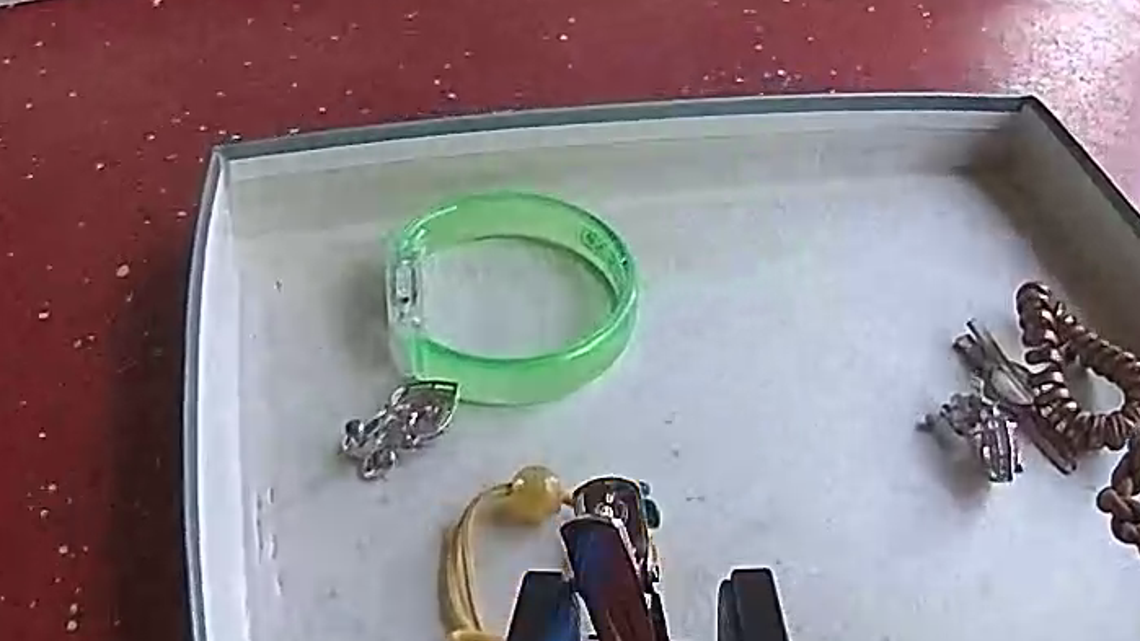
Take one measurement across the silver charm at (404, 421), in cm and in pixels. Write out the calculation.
Real size ≈ 3.4 cm
Opposite edges: (349, 461), (456, 385)
Apparent size = √((456 − 349)² + (461 − 385)²) = 131 px
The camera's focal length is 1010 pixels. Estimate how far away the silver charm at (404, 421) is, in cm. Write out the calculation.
Distance = focal length × real size / apparent size = 1010 × 3.4 / 131 = 26.2 cm
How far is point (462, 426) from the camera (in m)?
0.261
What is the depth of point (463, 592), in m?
0.225
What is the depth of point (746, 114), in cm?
32.8
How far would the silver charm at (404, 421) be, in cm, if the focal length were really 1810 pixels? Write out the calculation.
Distance = focal length × real size / apparent size = 1810 × 3.4 / 131 = 47.0 cm
